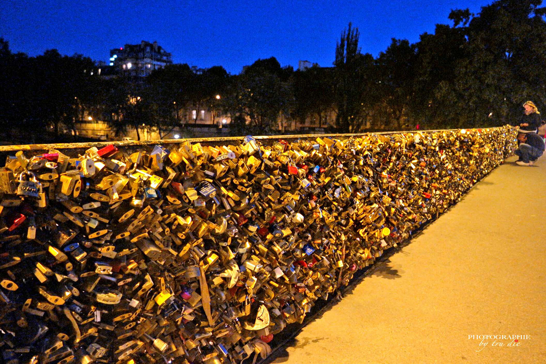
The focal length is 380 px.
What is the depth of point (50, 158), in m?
1.52
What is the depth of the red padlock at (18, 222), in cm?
139.5
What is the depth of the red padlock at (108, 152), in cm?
172.4
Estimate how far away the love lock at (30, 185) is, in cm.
139.6
